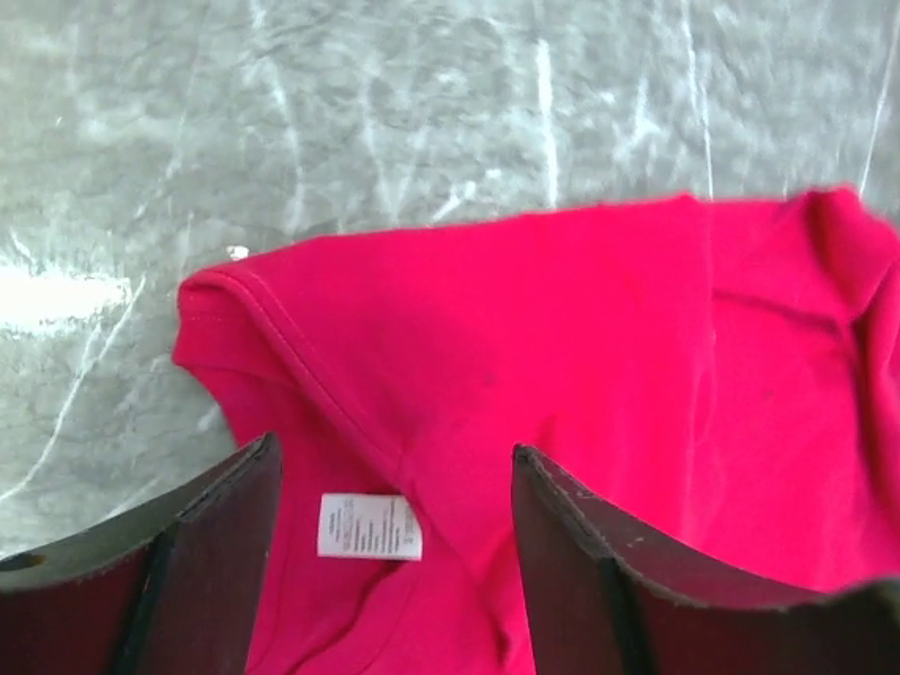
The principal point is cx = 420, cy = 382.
from the fingertips to the label, what's the x, y, z offset in centimeters? axes are x right, y down, z forward. (-1.2, 4.2, 10.7)
